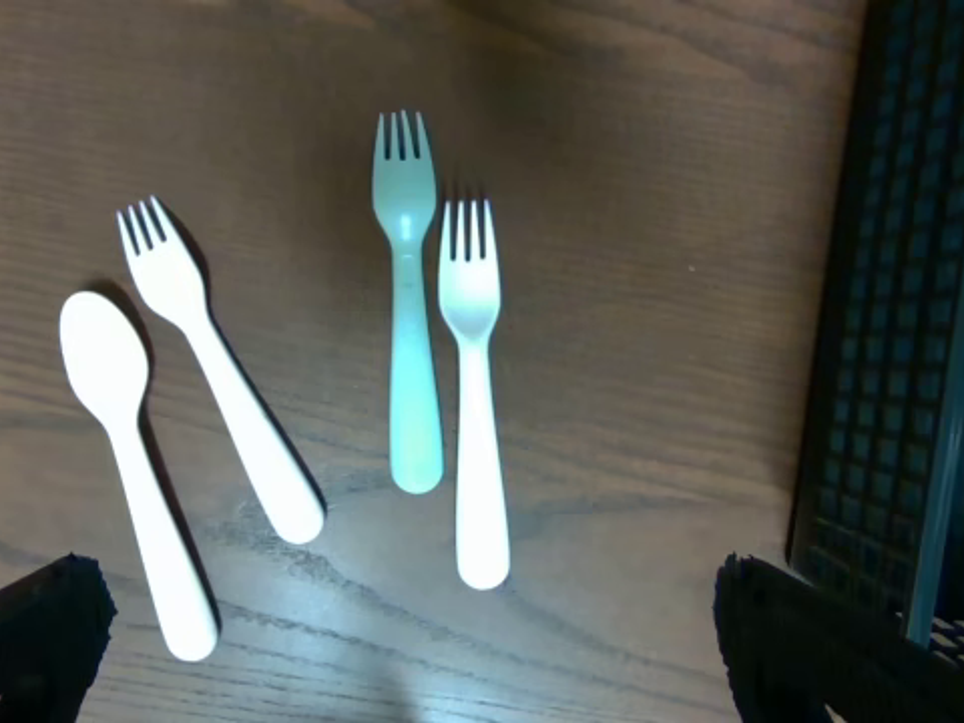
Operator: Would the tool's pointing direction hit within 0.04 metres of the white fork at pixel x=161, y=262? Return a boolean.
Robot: False
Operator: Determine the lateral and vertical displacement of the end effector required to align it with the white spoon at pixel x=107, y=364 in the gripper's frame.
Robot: 12.4 centimetres left; 4.8 centimetres down
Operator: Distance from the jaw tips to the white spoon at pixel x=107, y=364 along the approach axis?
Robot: 17.2 centimetres
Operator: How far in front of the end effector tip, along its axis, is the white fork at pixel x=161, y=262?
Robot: 18.9 centimetres
